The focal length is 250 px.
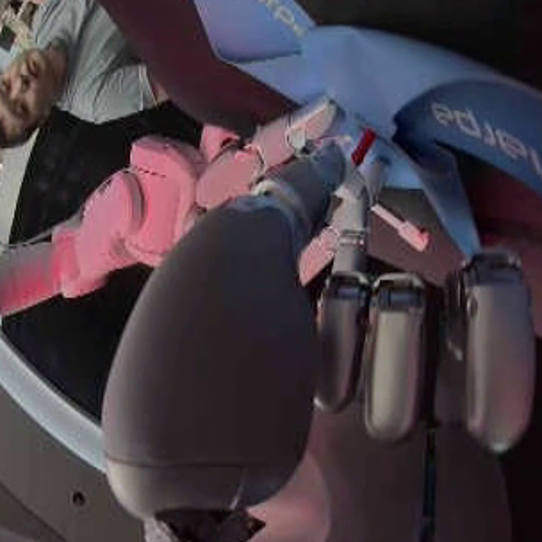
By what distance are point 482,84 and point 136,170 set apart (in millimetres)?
253

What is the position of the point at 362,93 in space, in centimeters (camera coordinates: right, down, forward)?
(4.3, -6.9, 9.8)

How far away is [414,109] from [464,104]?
2.6 cm

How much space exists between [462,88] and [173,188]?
219 millimetres

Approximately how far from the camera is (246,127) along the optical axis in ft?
1.092

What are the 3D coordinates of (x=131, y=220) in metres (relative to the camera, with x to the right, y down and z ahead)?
(-0.134, -0.037, 0.207)

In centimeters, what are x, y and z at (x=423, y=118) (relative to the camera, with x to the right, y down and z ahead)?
(6.0, -4.9, 7.5)

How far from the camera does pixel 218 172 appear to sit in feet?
0.567

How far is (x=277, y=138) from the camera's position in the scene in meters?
0.151

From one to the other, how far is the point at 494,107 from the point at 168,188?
0.762ft

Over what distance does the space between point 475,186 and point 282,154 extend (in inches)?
4.91

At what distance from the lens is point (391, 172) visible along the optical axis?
157mm

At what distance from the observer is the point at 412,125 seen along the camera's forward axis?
84 mm

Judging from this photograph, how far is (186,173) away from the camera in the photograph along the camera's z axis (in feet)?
0.669

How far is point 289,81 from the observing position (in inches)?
5.27

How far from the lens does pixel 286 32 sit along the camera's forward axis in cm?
10.6

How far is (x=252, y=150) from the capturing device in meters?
0.161
